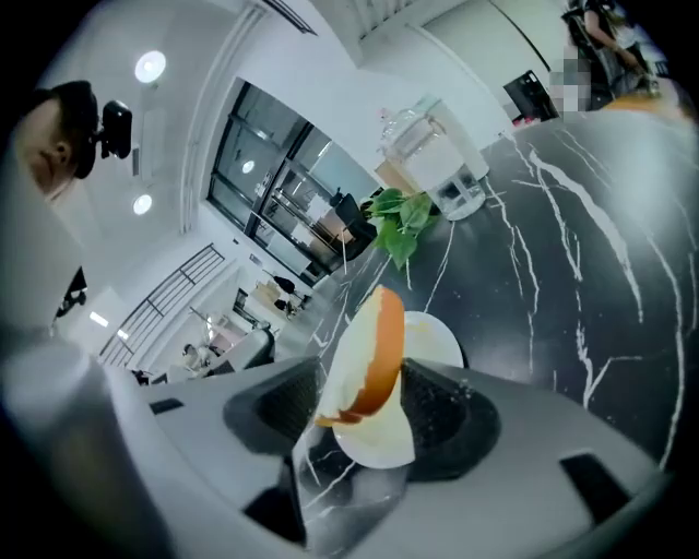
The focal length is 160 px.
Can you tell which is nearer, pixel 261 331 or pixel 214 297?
pixel 261 331

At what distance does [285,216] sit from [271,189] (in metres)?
0.70

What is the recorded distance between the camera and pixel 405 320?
0.590ft

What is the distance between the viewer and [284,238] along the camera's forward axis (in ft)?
12.81

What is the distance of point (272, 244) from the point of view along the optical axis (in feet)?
13.47

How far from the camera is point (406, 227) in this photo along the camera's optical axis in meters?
0.31

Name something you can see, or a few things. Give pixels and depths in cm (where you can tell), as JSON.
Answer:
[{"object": "bread", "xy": [374, 353]}, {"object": "plate", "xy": [428, 337], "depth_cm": 14.3}]

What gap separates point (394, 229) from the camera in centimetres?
33.5

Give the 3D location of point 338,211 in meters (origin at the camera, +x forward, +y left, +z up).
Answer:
(2.283, 0.229, 0.971)

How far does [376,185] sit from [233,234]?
12.474 ft

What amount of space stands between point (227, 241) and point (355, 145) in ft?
13.53

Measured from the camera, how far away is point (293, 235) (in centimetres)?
384.4

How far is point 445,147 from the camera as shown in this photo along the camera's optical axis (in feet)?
0.58

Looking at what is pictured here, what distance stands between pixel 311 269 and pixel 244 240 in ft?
6.58

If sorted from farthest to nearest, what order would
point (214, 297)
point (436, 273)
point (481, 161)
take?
1. point (214, 297)
2. point (481, 161)
3. point (436, 273)

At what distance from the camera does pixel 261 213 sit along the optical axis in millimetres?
3604

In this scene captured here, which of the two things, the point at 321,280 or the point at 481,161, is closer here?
the point at 481,161

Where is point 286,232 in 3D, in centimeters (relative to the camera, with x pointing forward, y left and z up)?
(381.7, 165.0, 114.1)
